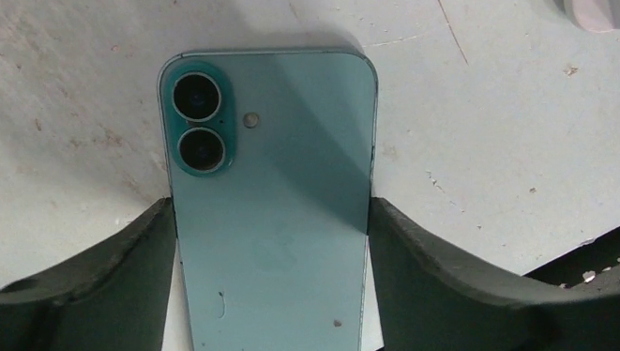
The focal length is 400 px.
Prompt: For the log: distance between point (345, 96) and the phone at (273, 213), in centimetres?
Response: 4.9

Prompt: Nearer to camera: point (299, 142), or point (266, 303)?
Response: point (299, 142)

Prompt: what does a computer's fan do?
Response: keeps the parts cool

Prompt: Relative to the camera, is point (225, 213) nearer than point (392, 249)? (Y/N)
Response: N

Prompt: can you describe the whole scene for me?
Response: a blue-green phone lies with its back facing up on a scratched, stained whitish surface. two dark gripper fingers reach in from the lower left and right to its sides. a bit of a pale pinkish object pokes in at the top right corner, and something black shows at the lower right.

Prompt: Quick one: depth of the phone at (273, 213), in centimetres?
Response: 14.6

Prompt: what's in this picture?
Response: a teal phone lying face down on a scuffed white surface, with dark gripper fingers on either side of it.

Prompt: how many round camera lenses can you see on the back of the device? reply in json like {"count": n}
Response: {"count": 2}

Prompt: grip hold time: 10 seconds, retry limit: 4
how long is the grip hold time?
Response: the grip hold time is 10 seconds.

